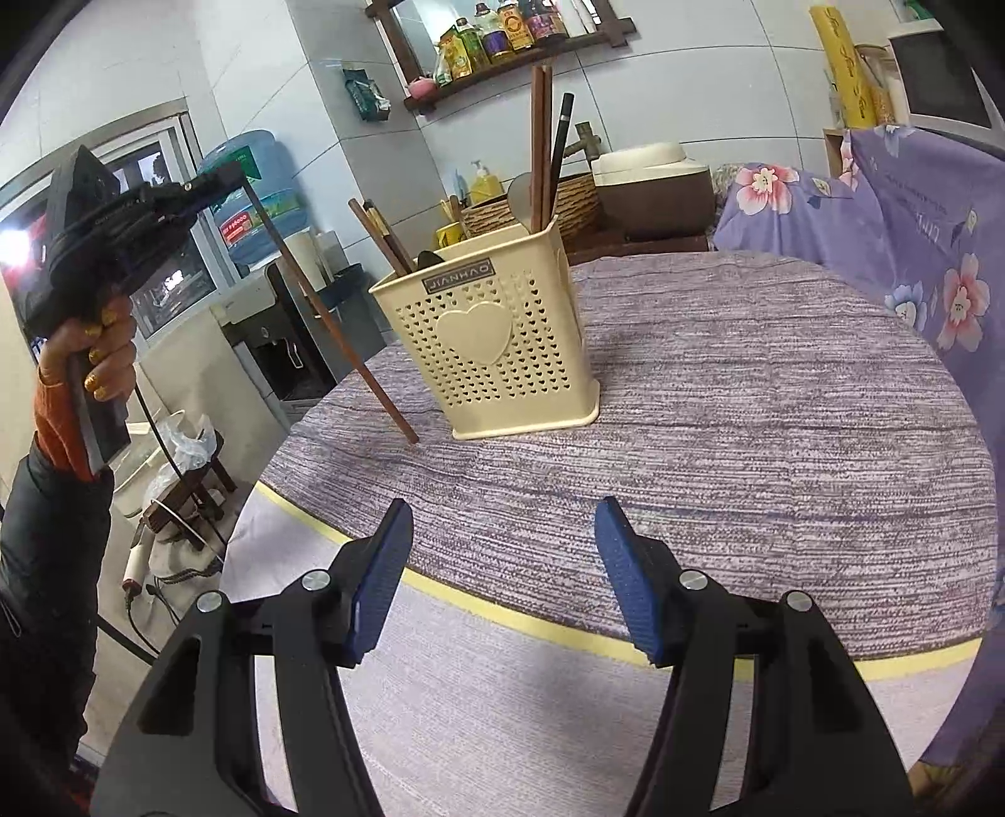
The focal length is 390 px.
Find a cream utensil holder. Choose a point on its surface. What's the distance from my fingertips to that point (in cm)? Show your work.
Where the fingertips would meet: pixel (506, 512), depth: about 12.9 cm
Cream utensil holder: pixel (490, 339), depth: about 27.3 cm
Ahead = object depth - fingertip depth = 27.3 - 12.9 = 14.4 cm
Right of the fingertips: about -1.0 cm
Down from the fingertips: about -8.3 cm
Total distance = sqrt(ahead^2 + right^2 + down^2) = sqrt(14.4^2 + (-1.0)^2 + (-8.3)^2) = 16.7 cm
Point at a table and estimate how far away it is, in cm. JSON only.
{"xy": [754, 408], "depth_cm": 24.3}
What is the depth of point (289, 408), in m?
1.127
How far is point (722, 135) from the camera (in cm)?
76.6
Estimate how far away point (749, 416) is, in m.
0.240
